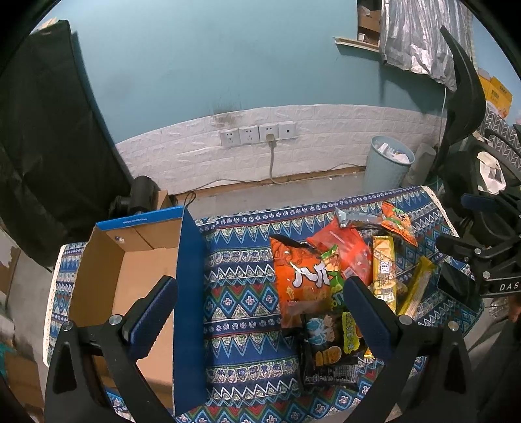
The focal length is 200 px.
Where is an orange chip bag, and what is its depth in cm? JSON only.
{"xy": [301, 273], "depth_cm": 26.9}
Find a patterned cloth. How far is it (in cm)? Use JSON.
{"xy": [252, 369], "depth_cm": 23.3}
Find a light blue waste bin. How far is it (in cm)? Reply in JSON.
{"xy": [384, 173], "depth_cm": 77.8}
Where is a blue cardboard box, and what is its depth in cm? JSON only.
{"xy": [127, 254], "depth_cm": 39.0}
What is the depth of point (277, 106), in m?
0.732
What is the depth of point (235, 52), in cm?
53.4
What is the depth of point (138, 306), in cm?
7.1
